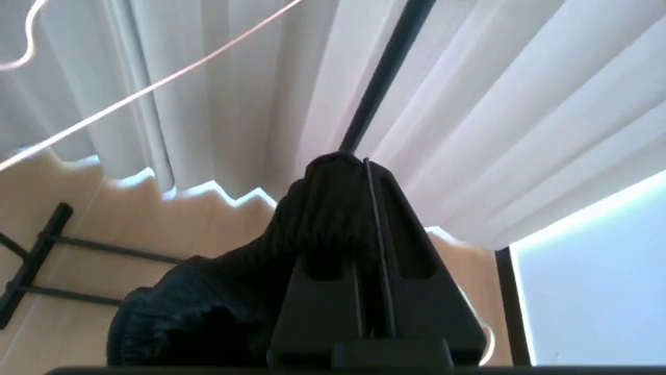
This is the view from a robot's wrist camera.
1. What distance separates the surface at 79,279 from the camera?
107.4 centimeters.
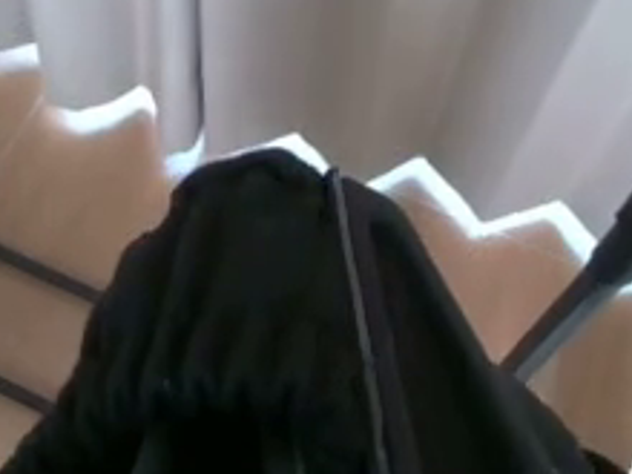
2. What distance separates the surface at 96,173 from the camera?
135.9 centimeters.
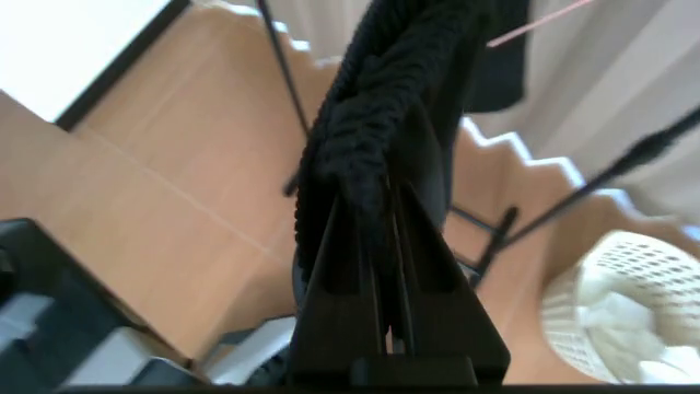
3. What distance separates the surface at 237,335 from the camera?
103.9 centimeters.
